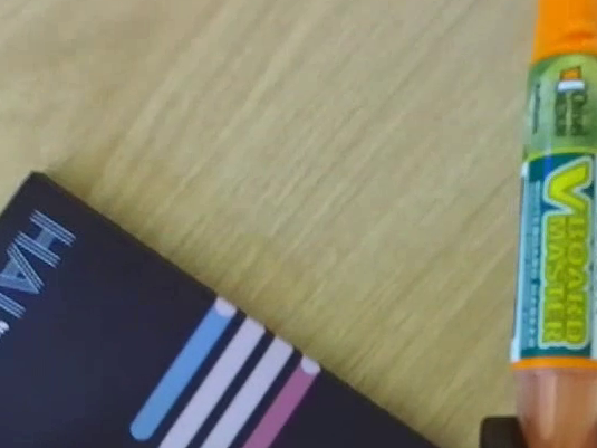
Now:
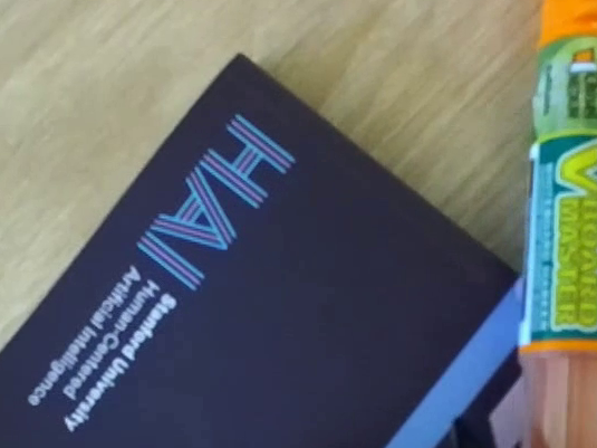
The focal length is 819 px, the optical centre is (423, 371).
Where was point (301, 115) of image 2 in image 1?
[77, 209]
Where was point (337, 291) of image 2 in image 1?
[110, 311]
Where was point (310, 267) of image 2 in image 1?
[92, 299]
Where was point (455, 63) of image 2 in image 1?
[171, 168]
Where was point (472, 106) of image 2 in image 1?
[184, 194]
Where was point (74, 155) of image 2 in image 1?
out of view
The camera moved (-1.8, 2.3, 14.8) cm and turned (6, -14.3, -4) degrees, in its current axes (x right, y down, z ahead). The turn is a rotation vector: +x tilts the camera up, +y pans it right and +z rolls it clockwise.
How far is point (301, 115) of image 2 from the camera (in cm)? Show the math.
Match in image 1: (77, 209)
Lens distortion: small
With the camera's turn undone = (77, 209) rotated by (-6, 14.3, 4) degrees = (310, 290)
Shift in y = 290 − 115 = 175 px
Pixels from centre = 290 − 371 = -81 px
Depth = (focal length × move down − pixels from centre × move ahead) ÷ shift = (819 × 2.3 − (-81) × 14.8) ÷ 175 = (1883.7 − (-1198.8)) ÷ 175 = 3082.5 ÷ 175 = 17.6 cm
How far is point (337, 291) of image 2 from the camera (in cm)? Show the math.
Match in image 1: (110, 311)
Lens distortion: small
With the camera's turn undone = (110, 311) rotated by (-6, 14.3, 4) degrees = (330, 385)
Shift in y = 385 − 291 = 94 px
Pixels from centre = 385 − 371 = 14 px
Depth = (focal length × move down − pixels from centre × move ahead) ÷ shift = (819 × 2.3 − 14 × 14.8) ÷ 94 = (1883.7 − 207.2) ÷ 94 = 1676.5 ÷ 94 = 17.8 cm
